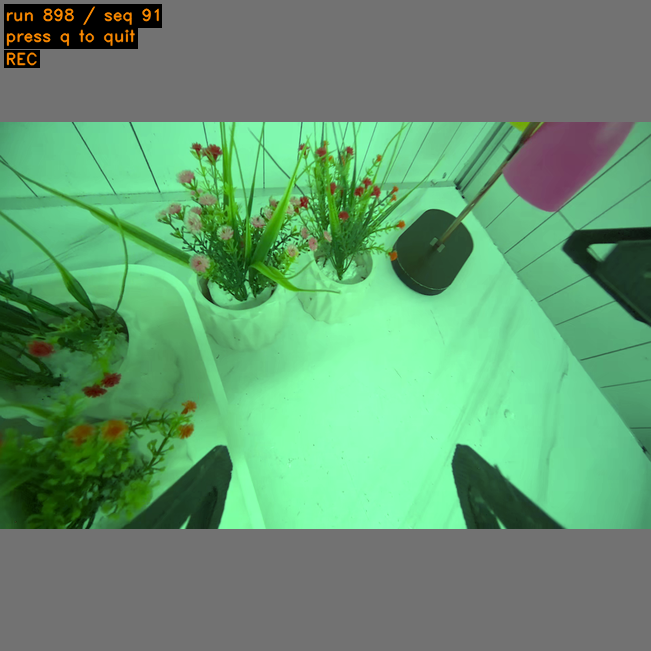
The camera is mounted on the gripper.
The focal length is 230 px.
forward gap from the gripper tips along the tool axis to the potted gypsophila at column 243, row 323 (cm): 12.6
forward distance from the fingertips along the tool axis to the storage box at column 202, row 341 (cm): 9.7
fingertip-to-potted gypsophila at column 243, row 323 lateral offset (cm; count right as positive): -8.4
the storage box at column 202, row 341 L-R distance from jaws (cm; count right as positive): -10.7
